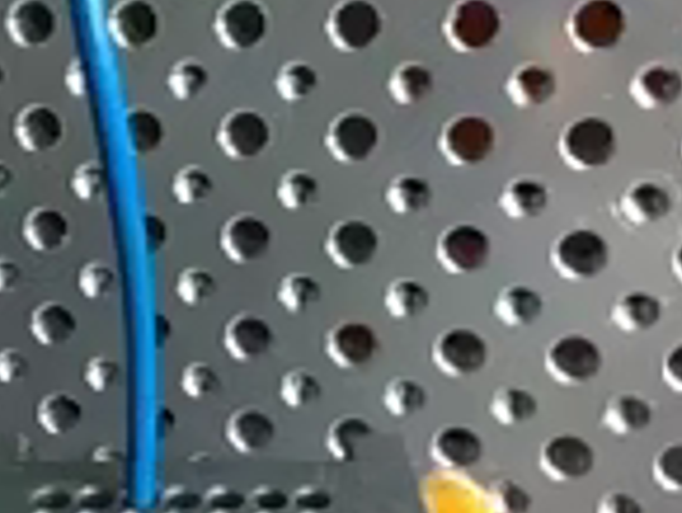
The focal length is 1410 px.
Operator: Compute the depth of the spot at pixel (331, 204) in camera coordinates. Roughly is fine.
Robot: 26 cm
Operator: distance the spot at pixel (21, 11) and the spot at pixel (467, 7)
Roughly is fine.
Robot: 8 cm
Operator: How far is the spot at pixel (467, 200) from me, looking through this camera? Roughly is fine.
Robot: 26 cm
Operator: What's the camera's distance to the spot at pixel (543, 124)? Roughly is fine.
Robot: 25 cm
